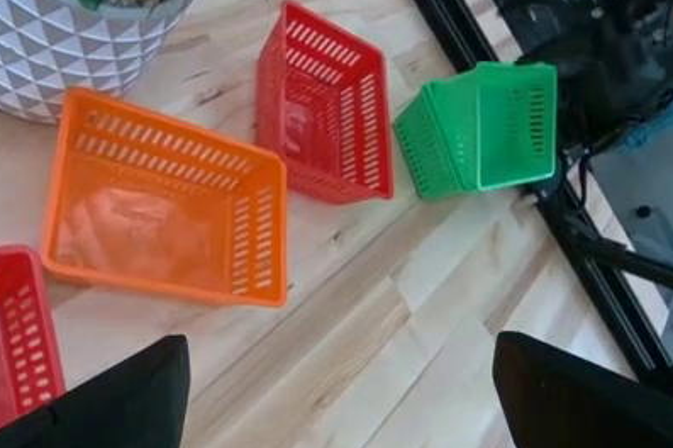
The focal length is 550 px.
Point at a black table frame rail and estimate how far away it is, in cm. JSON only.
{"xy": [600, 258], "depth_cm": 70.9}
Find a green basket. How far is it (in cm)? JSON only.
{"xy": [477, 123], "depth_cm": 53.0}
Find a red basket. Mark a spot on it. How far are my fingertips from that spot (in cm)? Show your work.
Where the fingertips would meet: at (342, 360), depth ≈ 11.0 cm
Red basket: at (322, 99), depth ≈ 53.3 cm
Ahead = object depth − fingertip depth = 53.3 − 11.0 = 42.3 cm
Right of the fingertips ≈ 2.0 cm
Down from the fingertips ≈ -17.9 cm
Straight-line distance = √(ahead² + right² + down²) = √(42.3² + 2.0² + (-17.9)²) = 46.0 cm
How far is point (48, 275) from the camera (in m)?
0.34
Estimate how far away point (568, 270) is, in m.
0.72
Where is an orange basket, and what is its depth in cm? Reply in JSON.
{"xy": [168, 192], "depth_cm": 40.3}
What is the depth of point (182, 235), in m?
0.40
